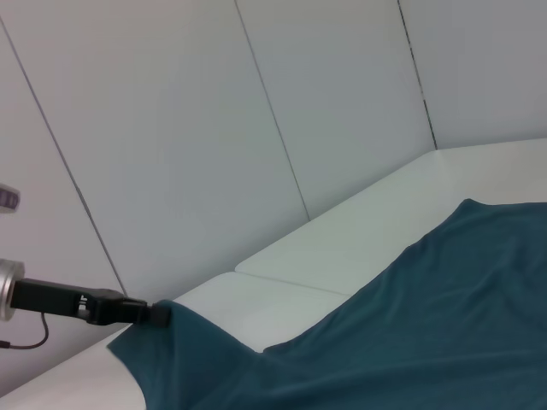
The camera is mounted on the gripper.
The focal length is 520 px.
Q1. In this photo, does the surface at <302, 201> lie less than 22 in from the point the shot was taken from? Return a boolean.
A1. false

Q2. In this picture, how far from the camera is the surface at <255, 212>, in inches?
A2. 38.9 in

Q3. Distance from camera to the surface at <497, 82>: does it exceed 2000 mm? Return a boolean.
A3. false

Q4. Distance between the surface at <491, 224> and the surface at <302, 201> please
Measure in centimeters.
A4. 41.8 cm

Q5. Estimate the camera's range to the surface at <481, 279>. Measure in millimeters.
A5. 576 mm

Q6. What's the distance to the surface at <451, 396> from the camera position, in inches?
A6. 16.5 in

